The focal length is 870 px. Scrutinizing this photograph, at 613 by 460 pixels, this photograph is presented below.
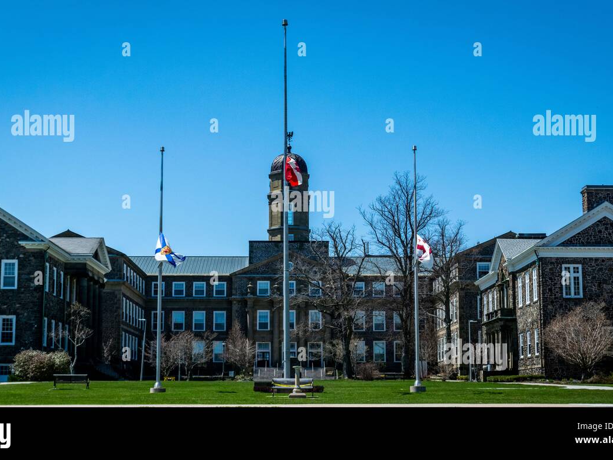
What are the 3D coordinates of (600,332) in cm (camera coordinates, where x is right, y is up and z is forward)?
(1690, -588, 4995)

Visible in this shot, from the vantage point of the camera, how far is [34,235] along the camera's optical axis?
195 feet

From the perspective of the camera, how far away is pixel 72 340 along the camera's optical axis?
6196 centimetres

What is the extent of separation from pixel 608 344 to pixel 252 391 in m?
23.0

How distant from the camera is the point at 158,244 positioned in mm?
36348

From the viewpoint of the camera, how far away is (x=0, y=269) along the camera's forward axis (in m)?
59.4

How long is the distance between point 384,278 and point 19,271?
25053 mm

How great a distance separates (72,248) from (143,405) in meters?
45.9

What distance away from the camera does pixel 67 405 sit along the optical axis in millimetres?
23644

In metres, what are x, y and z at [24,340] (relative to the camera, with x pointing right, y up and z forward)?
(-19.10, -7.45, 58.76)

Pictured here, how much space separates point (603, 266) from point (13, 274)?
39362 millimetres

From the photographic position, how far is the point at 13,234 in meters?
59.7

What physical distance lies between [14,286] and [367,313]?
80.9 ft

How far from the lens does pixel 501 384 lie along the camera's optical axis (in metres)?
45.3

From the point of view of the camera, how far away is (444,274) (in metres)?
58.3

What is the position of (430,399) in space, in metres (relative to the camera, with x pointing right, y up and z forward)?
(4.07, -5.55, 28.52)

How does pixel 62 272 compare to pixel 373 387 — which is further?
pixel 62 272

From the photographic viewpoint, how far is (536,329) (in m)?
57.0

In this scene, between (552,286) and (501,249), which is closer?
(552,286)
